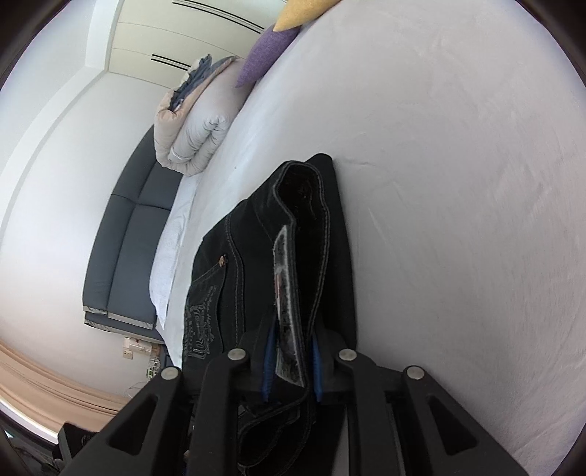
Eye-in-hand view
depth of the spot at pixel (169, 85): 1.923 meters
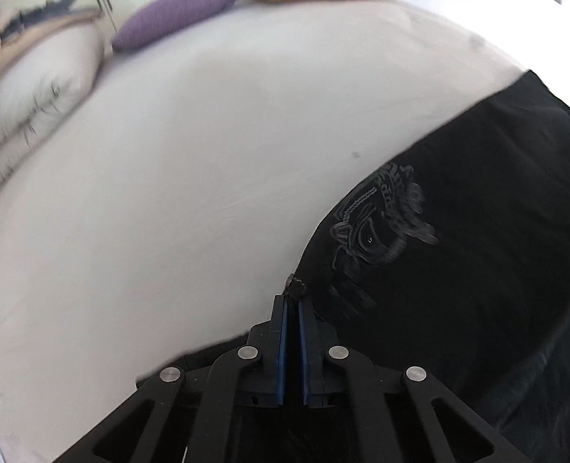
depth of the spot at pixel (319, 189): 0.190 meters
